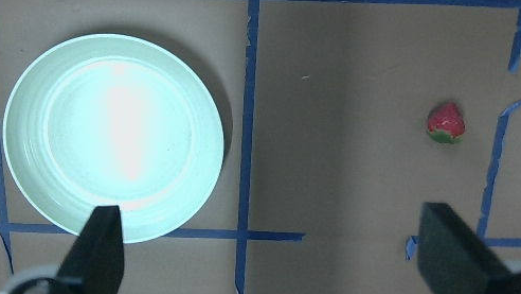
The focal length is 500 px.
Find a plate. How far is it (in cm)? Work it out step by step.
Location: (111, 121)
Opposite edges: (4, 117), (223, 156)
Span in the image = √((223 - 4)² + (156 - 117)²) = 222 px
Actual span ≈ 19.7 cm
Depth = focal length × actual span / span in the image = 500 × 19.7 / 222 = 44.4 cm
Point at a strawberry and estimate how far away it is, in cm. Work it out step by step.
Location: (445, 123)
Opposite edges: (446, 103), (446, 142)
Span in the image = 142 - 103 = 39 px
Actual span ≈ 3.6 cm
Depth = focal length × actual span / span in the image = 500 × 3.6 / 39 = 46.2 cm
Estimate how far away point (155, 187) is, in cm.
47.4
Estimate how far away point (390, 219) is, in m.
0.49
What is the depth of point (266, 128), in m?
0.47
